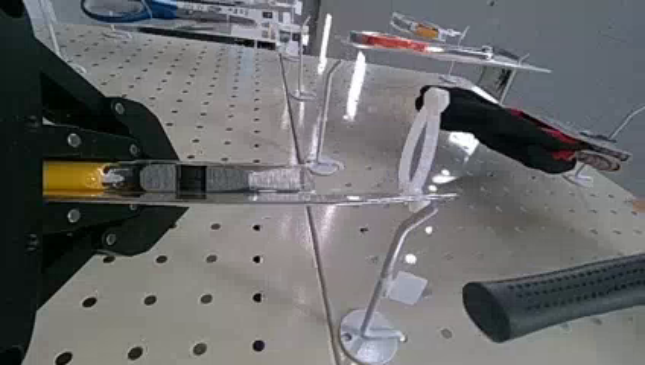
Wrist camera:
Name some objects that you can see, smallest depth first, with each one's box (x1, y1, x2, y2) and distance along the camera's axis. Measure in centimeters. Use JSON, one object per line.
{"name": "black racket handle", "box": [462, 254, 645, 342], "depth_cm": 12.0}
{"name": "red packaged item", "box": [362, 33, 427, 53], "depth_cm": 40.6}

